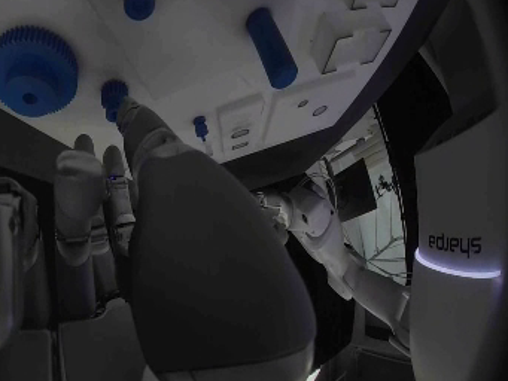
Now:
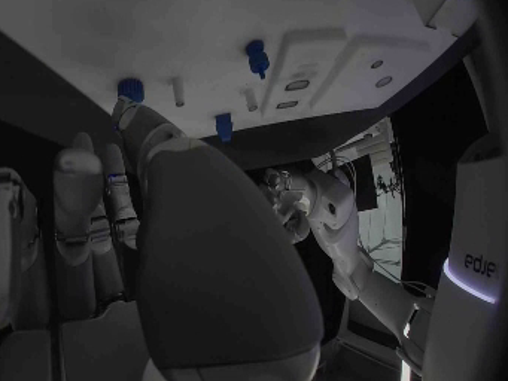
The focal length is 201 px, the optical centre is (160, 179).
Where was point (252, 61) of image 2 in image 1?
[197, 129]
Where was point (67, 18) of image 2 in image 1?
[82, 126]
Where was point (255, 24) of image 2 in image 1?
[193, 110]
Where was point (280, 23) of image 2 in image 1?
[210, 105]
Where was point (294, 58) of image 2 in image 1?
[227, 121]
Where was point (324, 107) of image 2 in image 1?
[276, 139]
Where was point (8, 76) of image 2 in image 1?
[43, 154]
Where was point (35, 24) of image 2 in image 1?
[63, 130]
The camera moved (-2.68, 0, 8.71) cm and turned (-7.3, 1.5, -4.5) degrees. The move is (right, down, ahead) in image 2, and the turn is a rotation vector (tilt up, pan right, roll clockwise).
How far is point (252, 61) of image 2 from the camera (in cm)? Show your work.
Match in image 1: (197, 129)
Lens distortion: too large to triangulate
Estimated depth ≈ 12.3 cm
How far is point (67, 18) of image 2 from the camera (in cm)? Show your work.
Match in image 1: (82, 126)
Lens distortion: too large to triangulate
Estimated depth ≈ 8.9 cm
